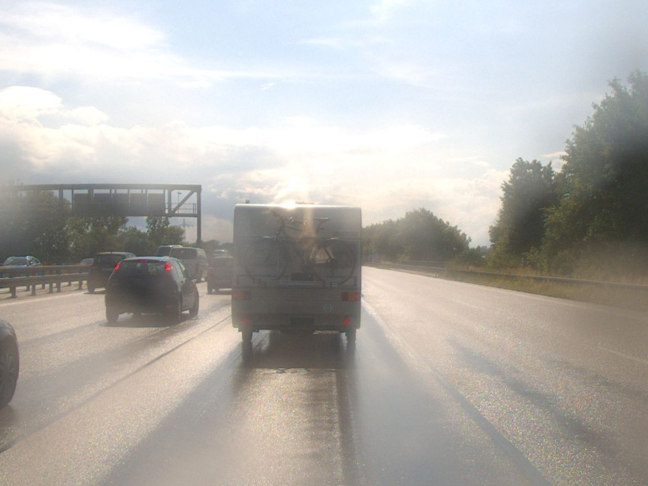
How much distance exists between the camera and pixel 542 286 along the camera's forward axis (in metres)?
40.1

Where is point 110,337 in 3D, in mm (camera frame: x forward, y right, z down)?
(15961, -4016, 1705)

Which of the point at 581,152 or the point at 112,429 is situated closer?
the point at 112,429

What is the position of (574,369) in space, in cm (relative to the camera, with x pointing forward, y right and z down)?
(1171, 353, 171)

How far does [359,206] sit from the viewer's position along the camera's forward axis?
45.8ft

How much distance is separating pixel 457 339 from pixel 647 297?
14.0 meters

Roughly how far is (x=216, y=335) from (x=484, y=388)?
7694 mm

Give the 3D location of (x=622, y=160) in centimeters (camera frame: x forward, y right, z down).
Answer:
(3675, 1325, -351)

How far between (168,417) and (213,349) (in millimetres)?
5844

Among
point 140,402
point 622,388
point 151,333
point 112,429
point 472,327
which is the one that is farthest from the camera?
point 472,327

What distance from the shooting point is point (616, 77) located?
3894 cm

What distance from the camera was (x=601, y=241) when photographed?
43272 millimetres

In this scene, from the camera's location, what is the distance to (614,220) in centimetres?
4091

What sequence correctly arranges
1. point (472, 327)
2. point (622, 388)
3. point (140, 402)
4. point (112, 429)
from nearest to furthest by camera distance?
1. point (112, 429)
2. point (140, 402)
3. point (622, 388)
4. point (472, 327)

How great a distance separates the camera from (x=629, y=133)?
1444 inches

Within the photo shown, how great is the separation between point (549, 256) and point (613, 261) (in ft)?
21.1

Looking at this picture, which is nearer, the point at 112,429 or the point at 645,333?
the point at 112,429

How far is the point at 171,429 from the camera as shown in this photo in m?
7.45

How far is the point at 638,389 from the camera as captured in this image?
9.85 meters

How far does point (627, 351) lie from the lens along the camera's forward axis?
1406 centimetres

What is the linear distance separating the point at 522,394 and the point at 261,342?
5243 millimetres

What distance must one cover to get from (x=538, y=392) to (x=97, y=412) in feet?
16.3

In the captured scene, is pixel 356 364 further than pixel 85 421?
Yes
